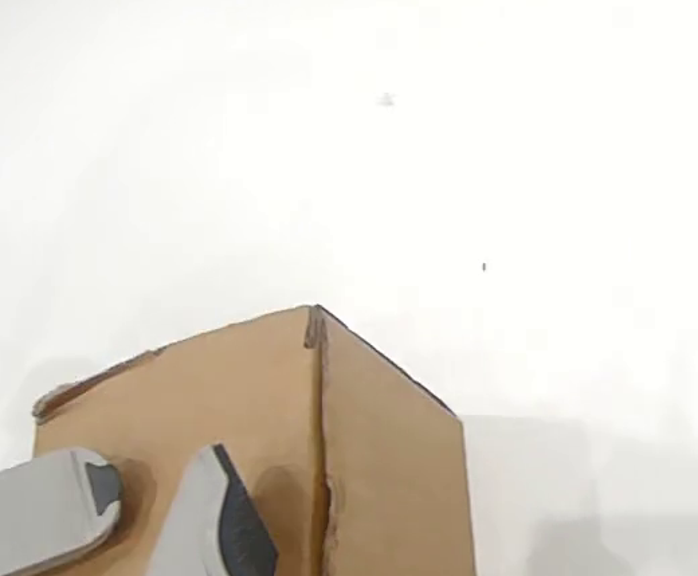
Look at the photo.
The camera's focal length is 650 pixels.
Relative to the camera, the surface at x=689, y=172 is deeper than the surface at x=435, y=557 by 0.053 meters.
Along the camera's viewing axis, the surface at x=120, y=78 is 0.429 meters out.
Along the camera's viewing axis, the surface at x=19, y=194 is 0.417 meters out.
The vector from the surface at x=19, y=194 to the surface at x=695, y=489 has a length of 0.386 meters.
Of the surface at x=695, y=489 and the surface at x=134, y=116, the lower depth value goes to the surface at x=695, y=489.
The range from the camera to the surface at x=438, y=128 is 0.287 meters.
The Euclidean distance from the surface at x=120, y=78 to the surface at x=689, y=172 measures 0.329 meters.
